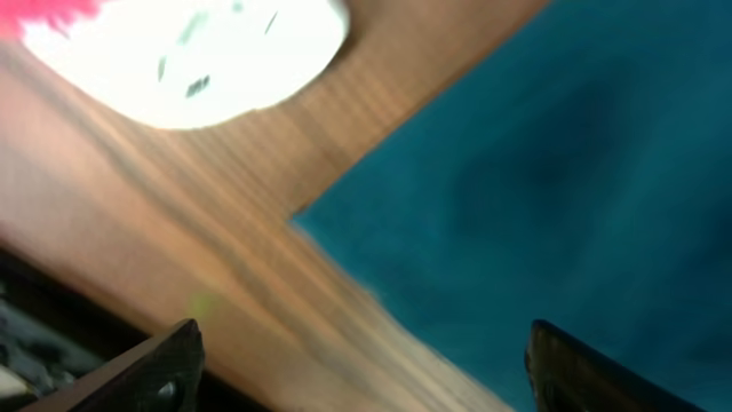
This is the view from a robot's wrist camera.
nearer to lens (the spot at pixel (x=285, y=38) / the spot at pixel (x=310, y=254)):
The spot at pixel (x=285, y=38).
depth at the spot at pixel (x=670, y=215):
0.140 m.
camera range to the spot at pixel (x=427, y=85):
0.128 m.
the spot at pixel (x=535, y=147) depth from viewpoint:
0.134 m.
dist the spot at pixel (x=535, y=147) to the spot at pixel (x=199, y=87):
0.125 m.
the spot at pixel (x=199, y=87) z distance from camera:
0.136 m.
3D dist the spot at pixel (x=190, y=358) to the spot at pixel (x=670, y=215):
0.171 m.
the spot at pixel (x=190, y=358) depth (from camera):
0.089 m.
